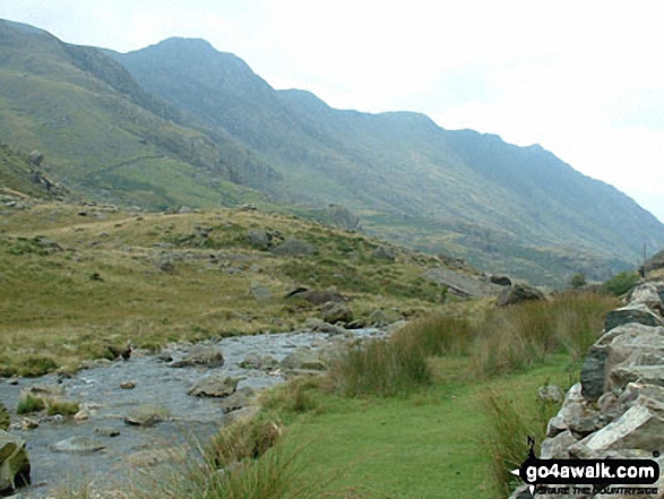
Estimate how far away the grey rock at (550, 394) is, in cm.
828.9
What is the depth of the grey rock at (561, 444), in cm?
512.1
